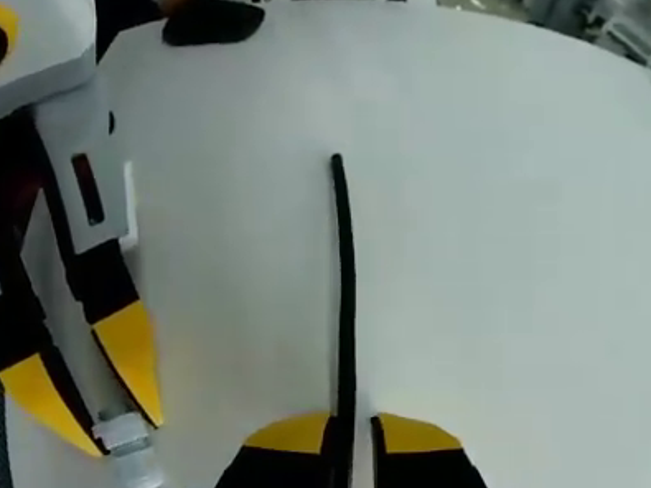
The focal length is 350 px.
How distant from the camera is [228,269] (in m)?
0.152

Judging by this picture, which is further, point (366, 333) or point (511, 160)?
point (511, 160)

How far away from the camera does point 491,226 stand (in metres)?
0.174

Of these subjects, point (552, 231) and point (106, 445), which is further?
point (552, 231)

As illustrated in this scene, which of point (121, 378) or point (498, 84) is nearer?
point (121, 378)

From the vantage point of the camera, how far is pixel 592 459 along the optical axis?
10.6 centimetres

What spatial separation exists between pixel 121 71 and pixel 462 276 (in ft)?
1.037

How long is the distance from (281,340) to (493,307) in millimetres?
98

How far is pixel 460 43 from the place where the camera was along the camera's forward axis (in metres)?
0.301

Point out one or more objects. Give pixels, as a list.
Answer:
- thin black cable [346, 284]

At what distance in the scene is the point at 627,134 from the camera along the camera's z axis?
25.6 centimetres

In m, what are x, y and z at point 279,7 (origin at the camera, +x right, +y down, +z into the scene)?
(-0.054, -0.264, 0.323)

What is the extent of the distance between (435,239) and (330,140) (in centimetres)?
8.5

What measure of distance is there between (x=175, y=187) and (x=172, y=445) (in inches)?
5.10

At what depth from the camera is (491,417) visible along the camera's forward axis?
121 mm

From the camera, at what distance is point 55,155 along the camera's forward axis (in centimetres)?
8.8

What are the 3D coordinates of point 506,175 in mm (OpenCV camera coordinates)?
(114, -44, 196)

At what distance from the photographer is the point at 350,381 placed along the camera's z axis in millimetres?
127
